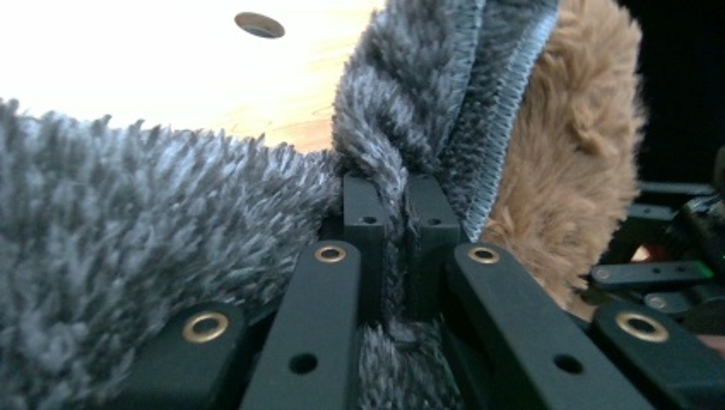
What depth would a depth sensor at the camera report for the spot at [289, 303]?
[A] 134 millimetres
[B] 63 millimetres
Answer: [B]
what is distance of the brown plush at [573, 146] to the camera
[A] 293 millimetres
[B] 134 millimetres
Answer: [B]
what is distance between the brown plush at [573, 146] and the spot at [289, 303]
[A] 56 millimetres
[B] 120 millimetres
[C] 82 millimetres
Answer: [B]
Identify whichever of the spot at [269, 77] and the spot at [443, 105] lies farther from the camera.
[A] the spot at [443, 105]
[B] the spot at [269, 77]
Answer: [B]
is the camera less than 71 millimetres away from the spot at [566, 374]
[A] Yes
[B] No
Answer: [A]
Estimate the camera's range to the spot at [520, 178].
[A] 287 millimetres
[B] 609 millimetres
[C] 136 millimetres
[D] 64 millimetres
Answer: [C]
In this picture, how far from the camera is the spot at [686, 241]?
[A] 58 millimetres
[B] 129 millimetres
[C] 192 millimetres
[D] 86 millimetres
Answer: [C]
